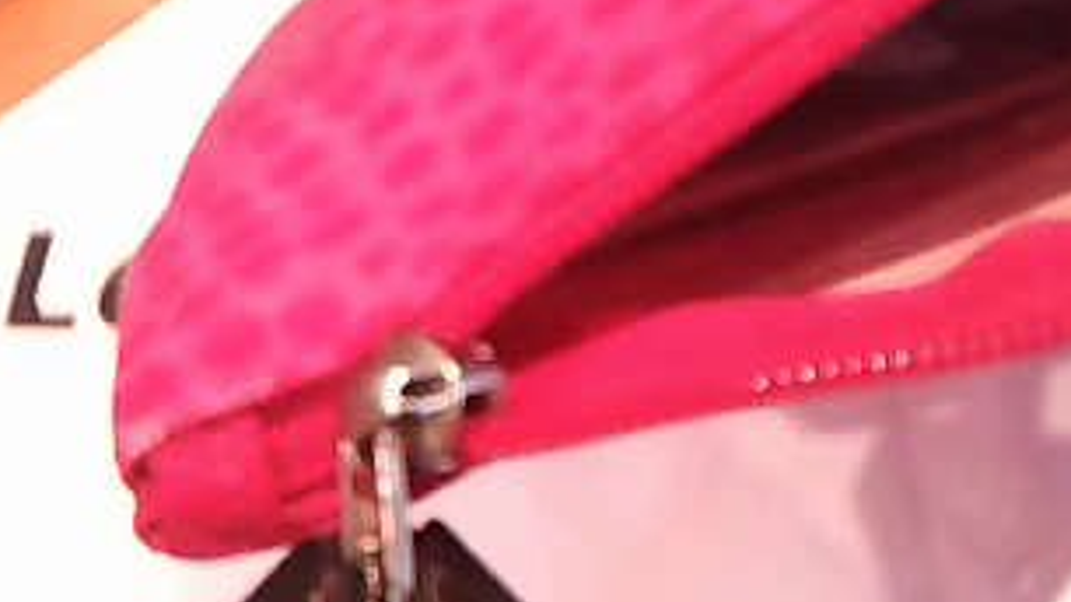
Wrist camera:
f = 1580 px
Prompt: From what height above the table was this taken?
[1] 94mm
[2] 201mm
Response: 2

